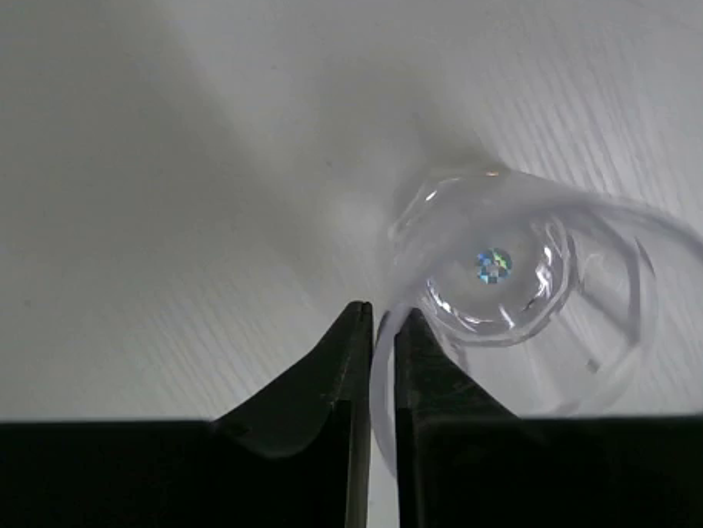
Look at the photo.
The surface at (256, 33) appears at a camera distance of 19.1 cm.
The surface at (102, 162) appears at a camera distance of 20.2 cm.
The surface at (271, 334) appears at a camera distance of 21.9 cm.
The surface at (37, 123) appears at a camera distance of 19.9 cm.
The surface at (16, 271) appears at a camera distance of 21.2 cm.
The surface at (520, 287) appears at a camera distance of 21.3 cm.
